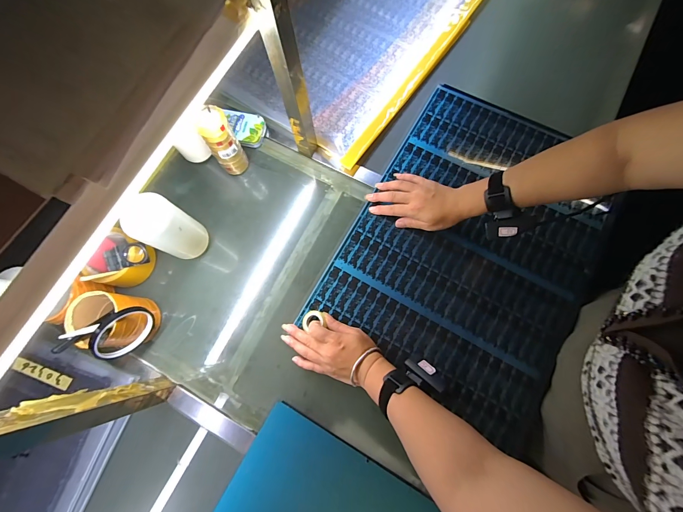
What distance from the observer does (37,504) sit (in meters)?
0.487

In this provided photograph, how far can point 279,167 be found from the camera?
630 mm

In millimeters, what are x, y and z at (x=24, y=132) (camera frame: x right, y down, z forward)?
(-283, -110, 274)

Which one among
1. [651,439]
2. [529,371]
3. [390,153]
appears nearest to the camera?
[651,439]

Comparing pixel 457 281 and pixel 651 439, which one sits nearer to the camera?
pixel 651 439

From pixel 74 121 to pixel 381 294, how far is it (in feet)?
1.472

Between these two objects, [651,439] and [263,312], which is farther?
[263,312]

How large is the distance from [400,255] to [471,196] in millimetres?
153

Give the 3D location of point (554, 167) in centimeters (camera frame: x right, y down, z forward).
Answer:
(27.3, -11.4, 39.3)

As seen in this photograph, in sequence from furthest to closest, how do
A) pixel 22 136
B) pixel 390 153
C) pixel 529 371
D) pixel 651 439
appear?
pixel 390 153 > pixel 529 371 > pixel 22 136 > pixel 651 439

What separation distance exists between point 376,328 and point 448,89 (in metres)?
0.518

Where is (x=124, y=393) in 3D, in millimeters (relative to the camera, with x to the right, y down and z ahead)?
(-290, 184, 410)

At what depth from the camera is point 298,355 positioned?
20.20 inches

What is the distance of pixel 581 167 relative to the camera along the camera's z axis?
369 millimetres

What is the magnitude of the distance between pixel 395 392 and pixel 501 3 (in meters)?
0.876

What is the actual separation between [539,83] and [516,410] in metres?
0.794

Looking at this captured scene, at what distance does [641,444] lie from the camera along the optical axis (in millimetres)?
188

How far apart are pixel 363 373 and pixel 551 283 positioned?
0.361 metres

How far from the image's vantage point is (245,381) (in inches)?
20.54

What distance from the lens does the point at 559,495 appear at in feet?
0.759

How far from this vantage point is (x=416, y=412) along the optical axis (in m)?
0.363

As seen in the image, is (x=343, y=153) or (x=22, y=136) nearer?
(x=22, y=136)

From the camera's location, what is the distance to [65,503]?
0.488 meters
